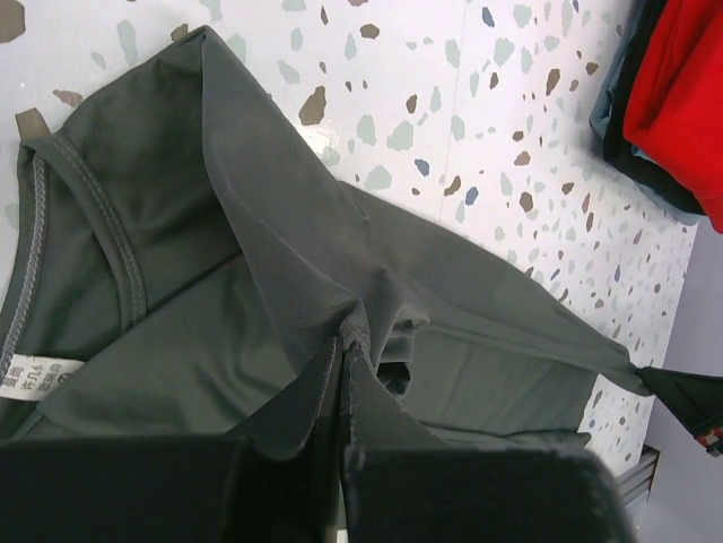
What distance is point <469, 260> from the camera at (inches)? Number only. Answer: 13.5
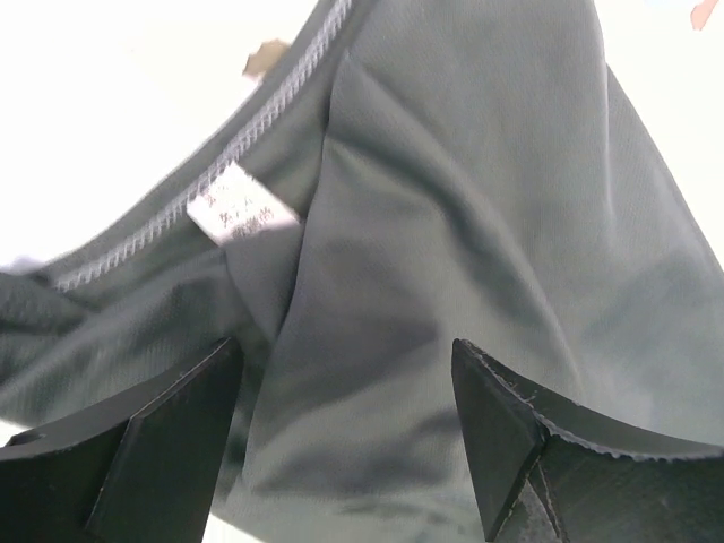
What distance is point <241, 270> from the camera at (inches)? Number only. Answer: 5.6
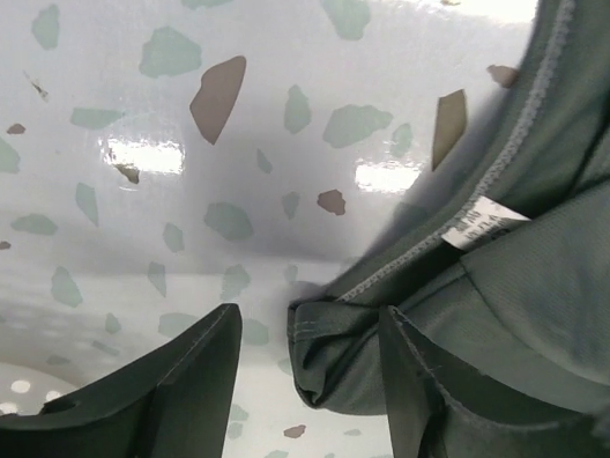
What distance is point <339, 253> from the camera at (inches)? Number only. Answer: 6.5
